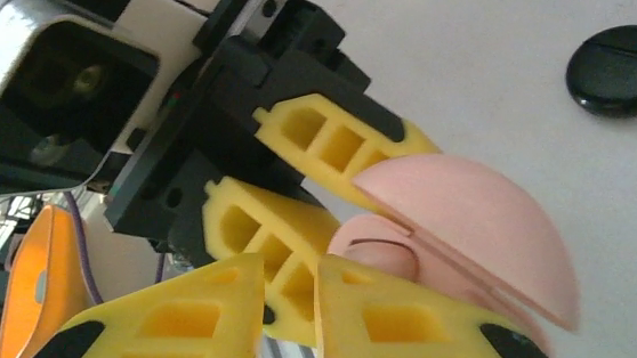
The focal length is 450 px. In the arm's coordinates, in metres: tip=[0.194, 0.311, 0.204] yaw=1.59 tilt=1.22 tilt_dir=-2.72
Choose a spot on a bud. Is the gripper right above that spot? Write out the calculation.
Bud: pixel (377, 245)
Going straight down, the gripper lands at: (592, 347)
Error right in the image ≈ 0.012 m, after correcting for the viewing angle (in raw pixels, the point is left of the landing spot)
Error up in the image ≈ 0.007 m
Image right, in the arm's axes = (cos(yaw), sin(yaw)) = (cos(1.59), sin(1.59)) = (-0.019, 1.000)
Image up, in the arm's axes = (-sin(yaw), cos(yaw)) = (-1.000, -0.019)
Move = error right × image right + error up × image up = 0.012 × (-0.019, 1.000) + 0.007 × (-1.000, -0.019) = (-0.007, 0.012) m
New position = tip + move = (0.194, 0.311) + (-0.007, 0.012) = (0.187, 0.323) m
Length of the move = √((-0.007)² + 0.012²) = 0.014 m
Lined up (within 0.02 m)? 0.014 < 0.02, so yes
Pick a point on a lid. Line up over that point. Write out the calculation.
Lid: pixel (480, 217)
Going straight down, the gripper lands at: (592, 347)
Error right in the image ≈ 0.039 m, after correcting for the viewing angle (in raw pixels, the point is left of the landing spot)
Error up in the image ≈ 0.004 m
Image right, in the arm's axes = (cos(yaw), sin(yaw)) = (cos(1.59), sin(1.59)) = (-0.019, 1.000)
Image up, in the arm's axes = (-sin(yaw), cos(yaw)) = (-1.000, -0.019)
Move = error right × image right + error up × image up = 0.039 × (-0.019, 1.000) + 0.004 × (-1.000, -0.019) = (-0.005, 0.039) m
New position = tip + move = (0.194, 0.311) + (-0.005, 0.039) = (0.189, 0.350) m
Length of the move = √((-0.005)² + 0.039²) = 0.039 m
Already lined up (within 0.02 m)? 0.039 ≥ 0.02, so no
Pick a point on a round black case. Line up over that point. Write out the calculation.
Round black case: pixel (612, 67)
Going straight down, the gripper lands at: (592, 347)
Error right in the image ≈ 0.056 m
Error up in the image ≈ 0.120 m
Image right, in the arm's axes = (cos(yaw), sin(yaw)) = (cos(1.59), sin(1.59)) = (-0.019, 1.000)
Image up, in the arm's axes = (-sin(yaw), cos(yaw)) = (-1.000, -0.019)
Move = error right × image right + error up × image up = 0.056 × (-0.019, 1.000) + 0.120 × (-1.000, -0.019) = (-0.121, 0.054) m
New position = tip + move = (0.194, 0.311) + (-0.121, 0.054) = (0.073, 0.365) m
Length of the move = √((-0.121)² + 0.054²) = 0.133 m
Already lined up (within 0.02 m)? 0.133 ≥ 0.02, so no
